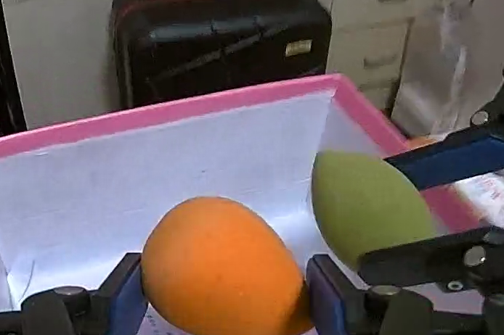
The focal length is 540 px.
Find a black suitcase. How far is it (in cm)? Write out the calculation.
Pixel: (219, 40)
Opposite edges: (111, 47), (332, 23)
Size in the image = √((332 - 111)² + (47 - 23)²) = 222 px
True size ≈ 36.9 cm
Depth = focal length · true size / size in the image = 540 · 36.9 / 222 = 89.8 cm
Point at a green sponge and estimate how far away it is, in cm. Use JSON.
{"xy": [363, 204], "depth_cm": 17.8}
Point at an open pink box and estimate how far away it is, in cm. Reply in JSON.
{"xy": [144, 120], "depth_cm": 26.2}
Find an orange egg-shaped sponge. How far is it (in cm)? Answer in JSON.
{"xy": [217, 267], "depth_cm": 12.6}
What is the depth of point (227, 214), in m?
0.139
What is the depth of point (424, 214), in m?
0.176
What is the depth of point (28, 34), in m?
0.937
